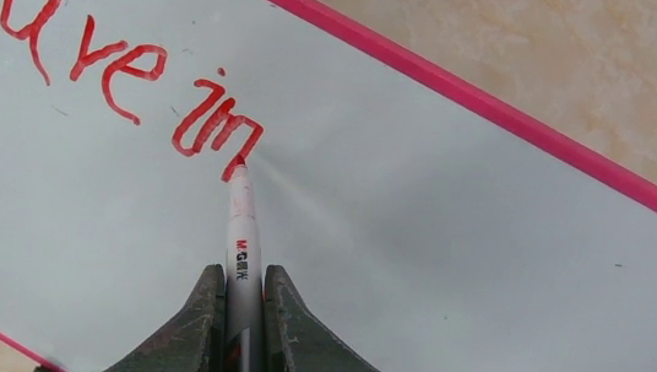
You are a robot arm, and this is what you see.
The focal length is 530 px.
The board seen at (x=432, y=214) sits 7.6 inches from the camera.
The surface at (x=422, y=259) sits 8.1 inches from the camera.
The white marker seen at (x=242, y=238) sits 5.8 inches from the camera.
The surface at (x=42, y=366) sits 12.5 inches from the camera.
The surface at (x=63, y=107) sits 8.2 inches from the camera.
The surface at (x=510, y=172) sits 7.1 inches from the camera.
